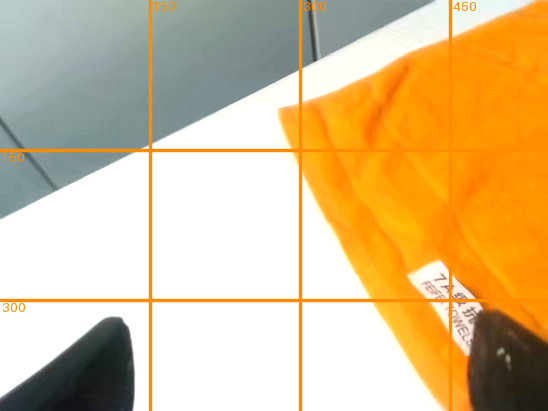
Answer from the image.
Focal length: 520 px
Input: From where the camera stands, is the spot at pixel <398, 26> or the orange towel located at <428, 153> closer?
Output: The orange towel located at <428, 153>
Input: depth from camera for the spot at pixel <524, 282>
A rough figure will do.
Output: 0.39m
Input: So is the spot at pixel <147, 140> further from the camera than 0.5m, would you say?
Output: Yep
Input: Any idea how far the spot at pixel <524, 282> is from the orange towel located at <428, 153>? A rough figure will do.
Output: 0.14m
